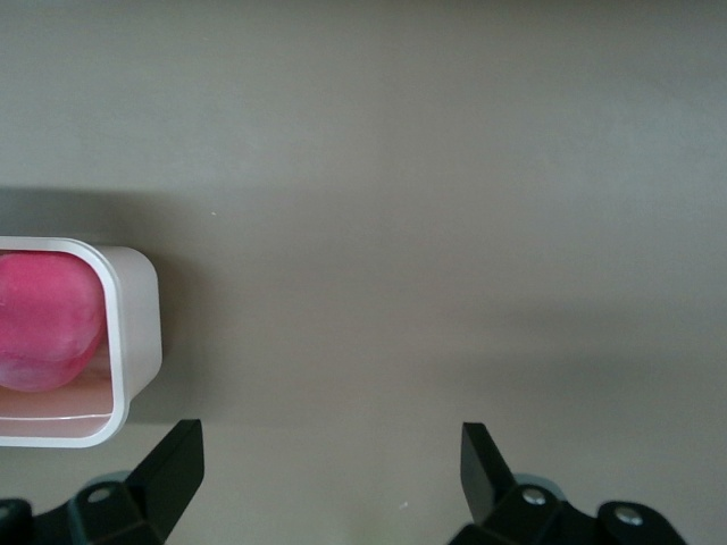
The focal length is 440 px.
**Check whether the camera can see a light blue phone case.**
no

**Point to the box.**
(132, 329)

